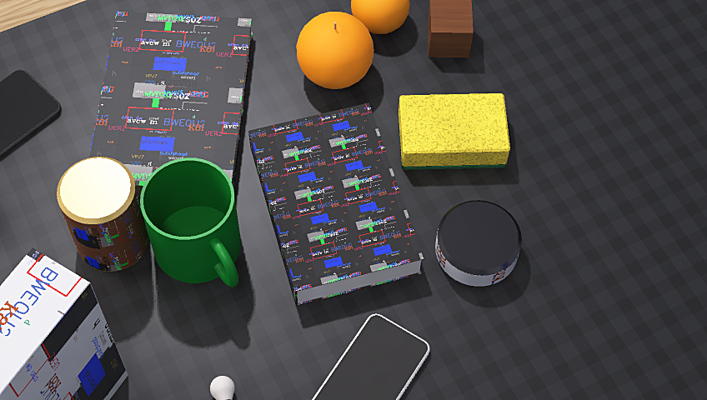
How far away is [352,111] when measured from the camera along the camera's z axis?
1271 millimetres

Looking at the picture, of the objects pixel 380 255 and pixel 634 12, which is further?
pixel 634 12

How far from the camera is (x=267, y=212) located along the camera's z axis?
4.102 feet

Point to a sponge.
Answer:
[453, 131]

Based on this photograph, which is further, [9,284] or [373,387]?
[373,387]

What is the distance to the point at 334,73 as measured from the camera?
1.274 metres

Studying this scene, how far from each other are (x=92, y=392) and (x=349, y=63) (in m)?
0.434

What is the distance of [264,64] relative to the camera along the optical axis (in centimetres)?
134.2

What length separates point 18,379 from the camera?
94.6cm

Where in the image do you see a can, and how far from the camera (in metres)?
[478, 242], 1.197 metres

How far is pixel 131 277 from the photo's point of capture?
1211 mm

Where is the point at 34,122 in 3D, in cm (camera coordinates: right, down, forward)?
(-34.3, -8.4, 129.0)

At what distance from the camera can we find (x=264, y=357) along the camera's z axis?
46.14 inches

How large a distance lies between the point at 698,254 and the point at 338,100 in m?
0.416

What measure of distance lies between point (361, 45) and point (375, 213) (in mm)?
190

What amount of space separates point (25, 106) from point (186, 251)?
0.953ft

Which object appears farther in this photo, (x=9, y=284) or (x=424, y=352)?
(x=424, y=352)

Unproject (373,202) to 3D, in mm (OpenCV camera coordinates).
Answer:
(20, 3, 1218)

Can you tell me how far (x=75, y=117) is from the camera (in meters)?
1.304
